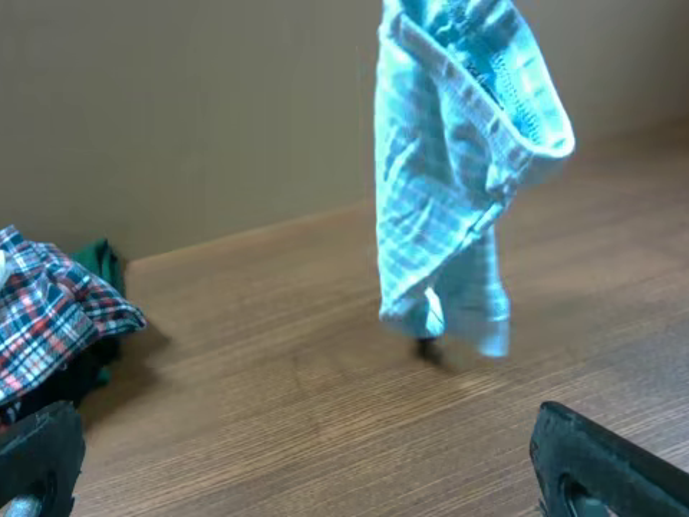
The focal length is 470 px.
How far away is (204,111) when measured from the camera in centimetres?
53.6

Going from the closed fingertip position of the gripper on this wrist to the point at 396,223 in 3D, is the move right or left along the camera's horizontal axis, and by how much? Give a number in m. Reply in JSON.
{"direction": "right", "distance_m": 0.036}

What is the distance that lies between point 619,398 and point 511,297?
0.128 m

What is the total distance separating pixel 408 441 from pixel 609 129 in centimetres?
68.7

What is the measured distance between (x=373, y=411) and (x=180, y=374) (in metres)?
0.168

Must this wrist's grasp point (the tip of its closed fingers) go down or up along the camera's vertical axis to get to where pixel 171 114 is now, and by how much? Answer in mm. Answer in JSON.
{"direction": "up", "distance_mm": 201}

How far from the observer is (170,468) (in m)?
0.300

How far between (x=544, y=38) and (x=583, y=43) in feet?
0.228

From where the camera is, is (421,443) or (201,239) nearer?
(421,443)

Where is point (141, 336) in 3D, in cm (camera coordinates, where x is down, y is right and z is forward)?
(7.5, -19.6, 43.4)

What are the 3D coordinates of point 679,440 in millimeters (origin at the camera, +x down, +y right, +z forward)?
(107, 197, 286)

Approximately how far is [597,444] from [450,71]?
6.82 inches

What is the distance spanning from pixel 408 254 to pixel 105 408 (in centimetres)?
27.1

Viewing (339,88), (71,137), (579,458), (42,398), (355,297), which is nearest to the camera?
(579,458)

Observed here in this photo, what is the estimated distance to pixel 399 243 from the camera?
26.6 cm

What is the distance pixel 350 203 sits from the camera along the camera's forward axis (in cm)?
66.1

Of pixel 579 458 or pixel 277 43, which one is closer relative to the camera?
pixel 579 458

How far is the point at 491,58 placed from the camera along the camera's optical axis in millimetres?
210

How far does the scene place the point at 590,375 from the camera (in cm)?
33.8

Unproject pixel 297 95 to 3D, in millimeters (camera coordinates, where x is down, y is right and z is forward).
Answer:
(-199, -58, 568)

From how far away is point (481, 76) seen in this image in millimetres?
211

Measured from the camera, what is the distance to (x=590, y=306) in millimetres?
403

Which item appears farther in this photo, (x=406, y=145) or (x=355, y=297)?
(x=355, y=297)

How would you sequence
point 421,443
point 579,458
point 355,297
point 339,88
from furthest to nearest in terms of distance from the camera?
point 339,88 > point 355,297 > point 421,443 > point 579,458

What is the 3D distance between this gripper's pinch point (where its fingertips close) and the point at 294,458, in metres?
0.227

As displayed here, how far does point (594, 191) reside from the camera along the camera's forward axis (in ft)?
1.964

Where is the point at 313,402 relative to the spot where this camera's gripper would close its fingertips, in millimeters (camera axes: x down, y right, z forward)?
(72, -15, 246)
